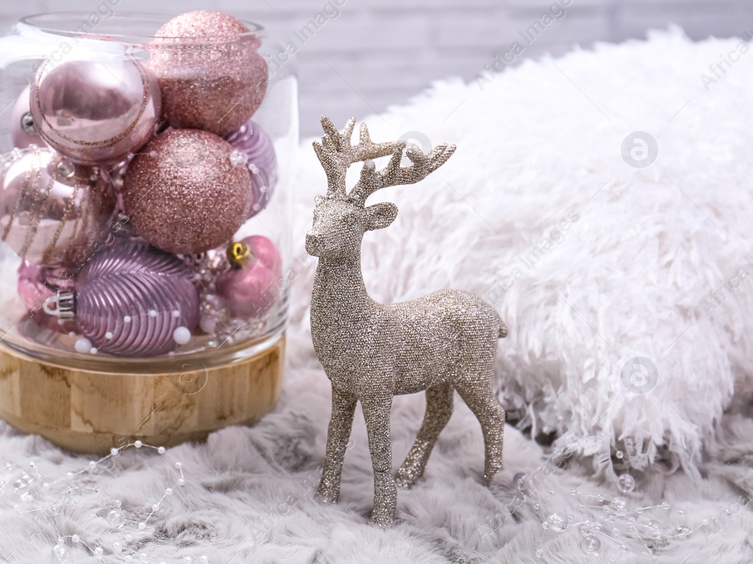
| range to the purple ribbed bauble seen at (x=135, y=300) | 57.2 centimetres |
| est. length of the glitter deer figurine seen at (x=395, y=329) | 17.5 centimetres |
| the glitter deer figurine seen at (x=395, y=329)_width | 7.7 centimetres |
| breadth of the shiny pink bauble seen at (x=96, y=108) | 5.8 centimetres |
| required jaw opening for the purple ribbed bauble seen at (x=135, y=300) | 5.8 centimetres |
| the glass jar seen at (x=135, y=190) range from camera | 57.4 centimetres |
